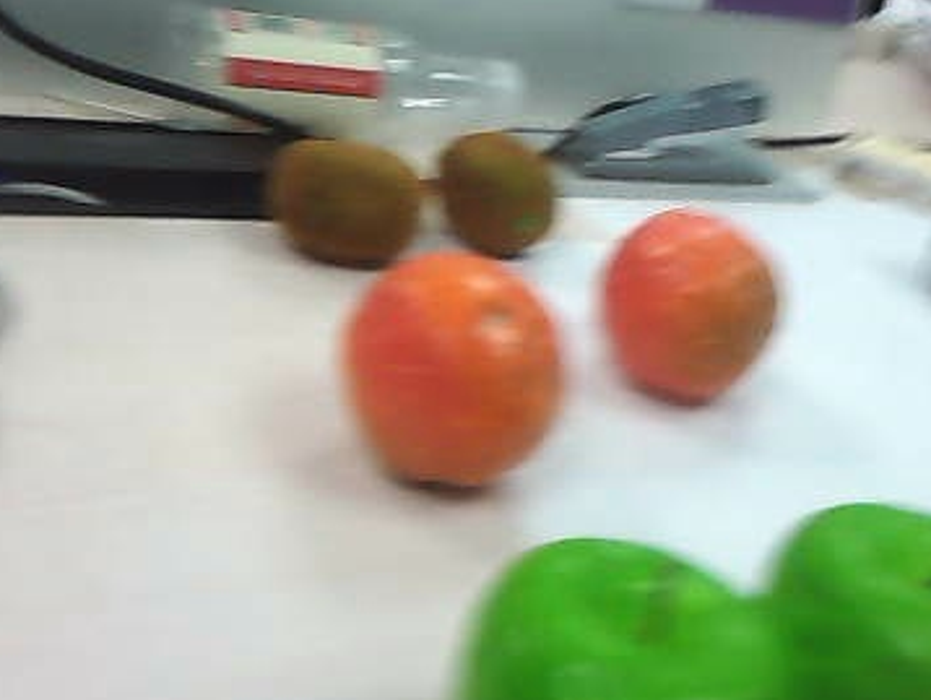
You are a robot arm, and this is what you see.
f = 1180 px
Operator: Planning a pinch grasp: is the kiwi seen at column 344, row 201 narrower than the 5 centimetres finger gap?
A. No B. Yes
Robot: A
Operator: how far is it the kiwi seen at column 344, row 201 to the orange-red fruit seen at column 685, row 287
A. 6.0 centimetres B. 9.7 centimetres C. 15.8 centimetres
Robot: C
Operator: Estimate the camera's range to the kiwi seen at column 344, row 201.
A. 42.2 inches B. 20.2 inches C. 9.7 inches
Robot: B
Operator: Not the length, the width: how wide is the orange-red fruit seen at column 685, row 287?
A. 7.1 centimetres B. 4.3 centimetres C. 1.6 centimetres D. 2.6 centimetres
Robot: A
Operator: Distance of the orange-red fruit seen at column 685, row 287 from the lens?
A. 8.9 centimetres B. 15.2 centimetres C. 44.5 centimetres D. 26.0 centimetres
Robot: C
